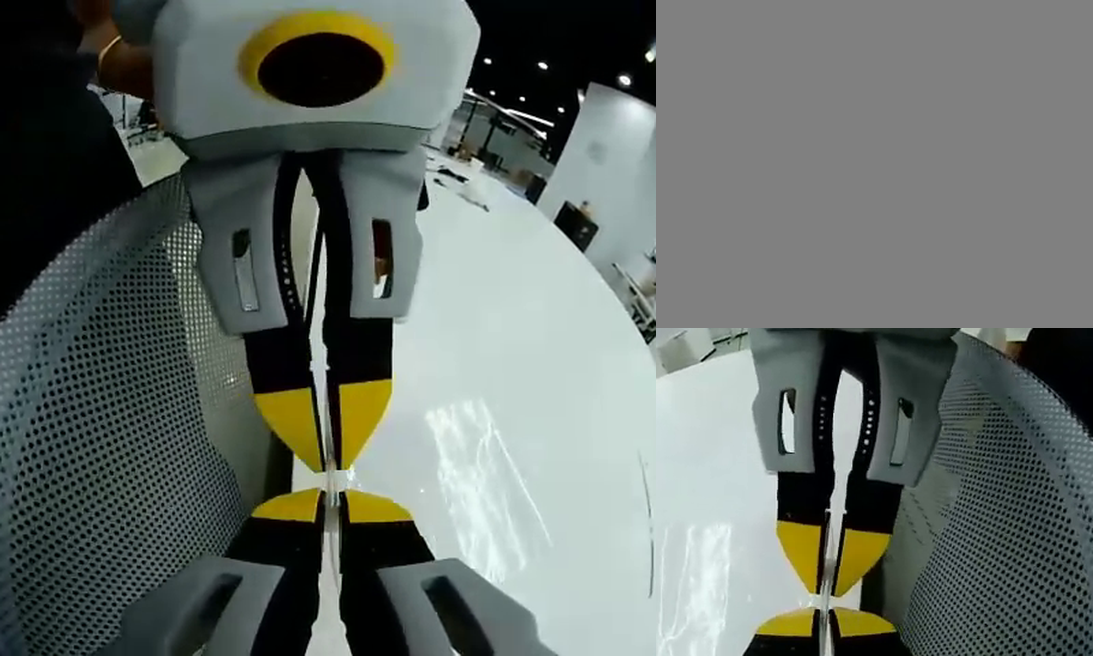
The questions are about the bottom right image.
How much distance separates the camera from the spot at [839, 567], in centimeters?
Roughly 12.2 cm.
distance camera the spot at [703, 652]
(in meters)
Roughly 0.151 m.
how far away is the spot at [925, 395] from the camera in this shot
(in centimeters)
Roughly 9.5 cm.
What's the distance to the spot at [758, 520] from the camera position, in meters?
Roughly 0.246 m.
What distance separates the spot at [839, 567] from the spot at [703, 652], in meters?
Roughly 0.167 m.
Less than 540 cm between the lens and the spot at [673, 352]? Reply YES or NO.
YES.
